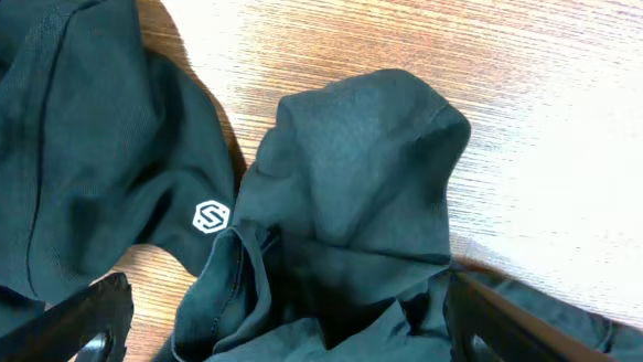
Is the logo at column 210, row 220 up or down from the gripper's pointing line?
down
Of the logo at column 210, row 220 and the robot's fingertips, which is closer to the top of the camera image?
the logo at column 210, row 220
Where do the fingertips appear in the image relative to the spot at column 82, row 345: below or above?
above
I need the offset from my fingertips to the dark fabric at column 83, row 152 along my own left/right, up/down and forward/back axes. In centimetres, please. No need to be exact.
left: 9, up: 1, forward: 7
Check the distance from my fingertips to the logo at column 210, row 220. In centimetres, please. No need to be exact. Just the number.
9
